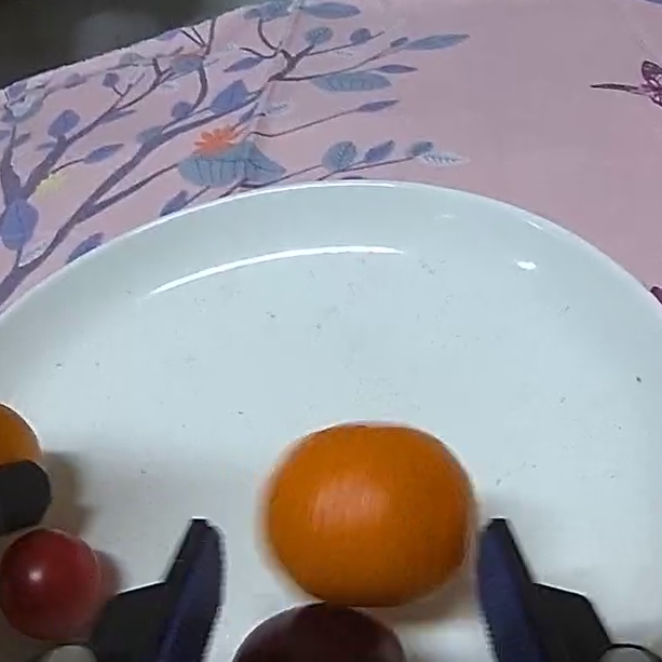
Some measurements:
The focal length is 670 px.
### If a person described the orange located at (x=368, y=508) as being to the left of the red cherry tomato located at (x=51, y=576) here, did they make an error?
yes

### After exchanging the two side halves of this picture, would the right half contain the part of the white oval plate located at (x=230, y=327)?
yes

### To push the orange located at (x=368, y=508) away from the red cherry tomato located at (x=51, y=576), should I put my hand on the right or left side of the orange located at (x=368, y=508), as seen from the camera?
left

